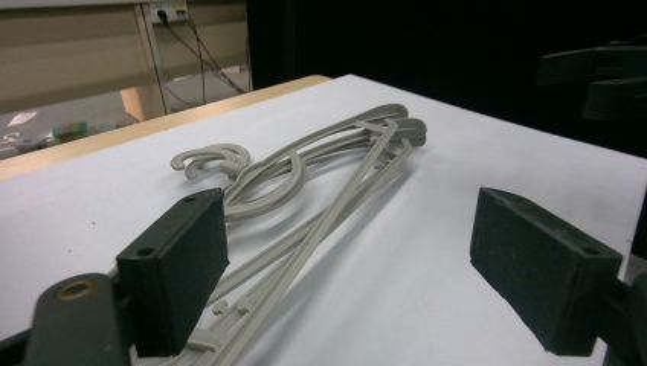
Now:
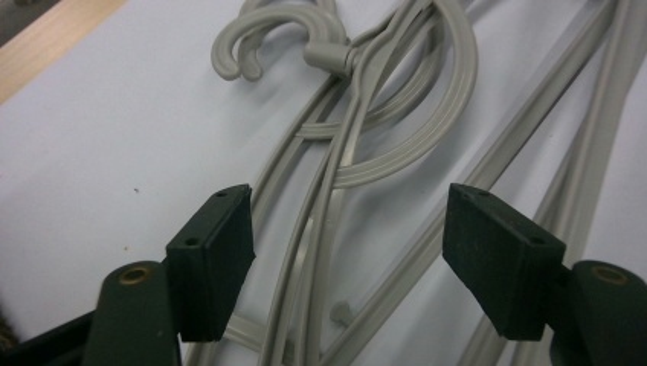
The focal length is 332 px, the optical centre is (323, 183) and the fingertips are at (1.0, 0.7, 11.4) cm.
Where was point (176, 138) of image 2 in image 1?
[131, 202]
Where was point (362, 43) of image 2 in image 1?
[252, 167]
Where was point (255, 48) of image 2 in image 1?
[197, 167]
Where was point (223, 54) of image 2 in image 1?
[178, 163]
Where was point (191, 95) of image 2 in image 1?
[150, 185]
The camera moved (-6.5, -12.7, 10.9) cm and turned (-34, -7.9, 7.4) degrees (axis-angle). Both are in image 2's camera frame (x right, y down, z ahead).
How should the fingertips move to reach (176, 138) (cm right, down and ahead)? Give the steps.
Match in image 1: (131, 202)
Lens distortion: small
Without the rotation = (131, 202) rotated by (34, 7.9, -7.4) degrees = (159, 18)
Shift in y = 18 - 138 = -120 px
Pixels from centre = 18 - 183 = -165 px
Depth = (focal length × move down - pixels from centre × move ahead) / shift = (332 × (-12.7) - (-165) × 10.9) / (-120) = (-4216.4 - (-1798.5)) / (-120) = -2417.9 / (-120) = 20.1 cm
Right of the camera = (x - centre x) × depth / focal length = (176 - 323) × 20.1 / 332 = -8.9 cm
Down from the camera = (y - centre y) × depth / focal length = (138 - 183) × 20.1 / 332 = -2.7 cm
Offset = (right, down, depth) - fingertips = (-8.9, -2.7, 20.1) - (1.0, 0.7, 11.4) = (-9.9, -3.4, 8.7) cm
Would the fingertips close on that exact spot? no
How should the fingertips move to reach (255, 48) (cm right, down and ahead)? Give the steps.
Match in image 1: (197, 167)
Lens distortion: small
Without the rotation = (197, 167) rotated by (34, 7.9, -7.4) degrees = (211, -39)
Shift in y = -39 - 48 = -87 px
Pixels from centre = -39 - 183 = -222 px
Depth = (focal length × move down - pixels from centre × move ahead) / shift = (332 × (-12.7) - (-222) × 10.9) / (-87) = (-4216.4 - (-2419.8)) / (-87) = -1796.6 / (-87) = 20.7 cm
Right of the camera = (x - centre x) × depth / focal length = (255 - 323) × 20.7 / 332 = -4.2 cm
Down from the camera = (y - centre y) × depth / focal length = (48 - 183) × 20.7 / 332 = -8.4 cm
Offset = (right, down, depth) - fingertips = (-4.2, -8.4, 20.7) - (1.0, 0.7, 11.4) = (-5.2, -9.1, 9.3) cm
Would the fingertips close on that exact spot? no
